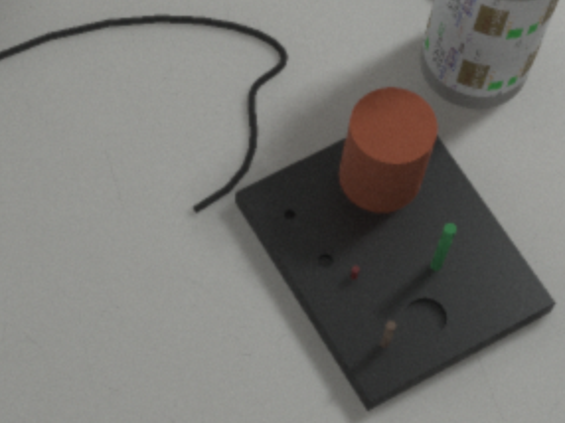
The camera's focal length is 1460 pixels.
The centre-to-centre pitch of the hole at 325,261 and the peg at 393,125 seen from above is 0.065 metres.
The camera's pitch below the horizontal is 63 deg.
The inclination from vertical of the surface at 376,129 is 90 deg.
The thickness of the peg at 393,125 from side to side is 0.049 metres.
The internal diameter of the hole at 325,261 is 0.009 metres.
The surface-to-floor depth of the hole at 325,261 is 0.005 metres.
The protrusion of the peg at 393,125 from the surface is 0.059 metres.
